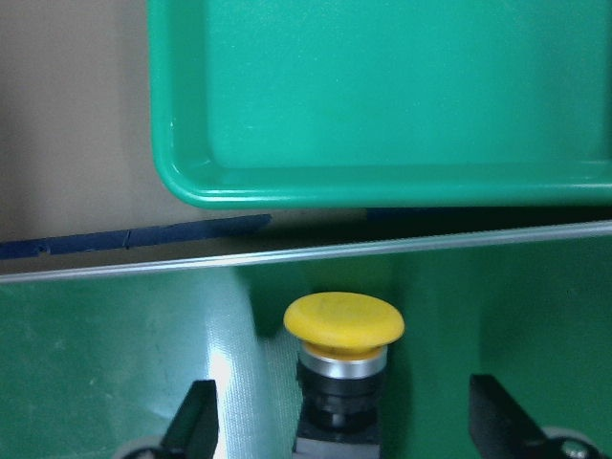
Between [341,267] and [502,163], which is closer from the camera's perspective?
[341,267]

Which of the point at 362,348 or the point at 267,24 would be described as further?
the point at 267,24

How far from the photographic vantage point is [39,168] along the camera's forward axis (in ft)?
0.818

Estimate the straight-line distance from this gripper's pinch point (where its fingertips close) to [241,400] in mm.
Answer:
42

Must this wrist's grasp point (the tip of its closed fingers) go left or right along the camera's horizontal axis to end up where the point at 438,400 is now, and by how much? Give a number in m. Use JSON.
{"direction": "right", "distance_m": 0.037}

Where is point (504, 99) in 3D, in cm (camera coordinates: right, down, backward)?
(9.6, -6.4, -21.8)

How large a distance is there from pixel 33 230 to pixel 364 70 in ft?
0.668

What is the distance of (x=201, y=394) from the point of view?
0.442 feet

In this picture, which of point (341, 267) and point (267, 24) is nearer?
point (341, 267)

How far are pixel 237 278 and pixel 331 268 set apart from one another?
3.6 cm

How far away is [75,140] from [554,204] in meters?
0.247

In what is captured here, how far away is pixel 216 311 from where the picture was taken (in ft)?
0.569

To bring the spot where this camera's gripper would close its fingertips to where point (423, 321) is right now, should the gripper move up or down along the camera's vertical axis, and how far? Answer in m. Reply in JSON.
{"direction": "up", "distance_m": 0.023}

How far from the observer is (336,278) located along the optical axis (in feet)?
0.551

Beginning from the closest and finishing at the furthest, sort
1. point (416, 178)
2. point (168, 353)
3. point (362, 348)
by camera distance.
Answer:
point (362, 348), point (168, 353), point (416, 178)

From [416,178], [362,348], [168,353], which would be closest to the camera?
[362,348]

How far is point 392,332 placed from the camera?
0.154 metres

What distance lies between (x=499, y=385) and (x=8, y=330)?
0.188m

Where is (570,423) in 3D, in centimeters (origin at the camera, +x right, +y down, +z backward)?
(9.6, 7.1, -16.2)

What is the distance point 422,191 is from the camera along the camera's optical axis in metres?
0.202

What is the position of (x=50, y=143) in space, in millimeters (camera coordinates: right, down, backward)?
(-144, -48, -247)

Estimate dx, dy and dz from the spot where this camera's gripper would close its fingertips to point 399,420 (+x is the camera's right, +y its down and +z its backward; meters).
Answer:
(0.023, 0.015, -0.009)

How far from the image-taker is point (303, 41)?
0.226 metres

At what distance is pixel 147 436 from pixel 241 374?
47mm

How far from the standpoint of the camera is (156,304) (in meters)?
0.176

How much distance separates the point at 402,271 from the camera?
0.165 m

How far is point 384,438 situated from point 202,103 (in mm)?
178
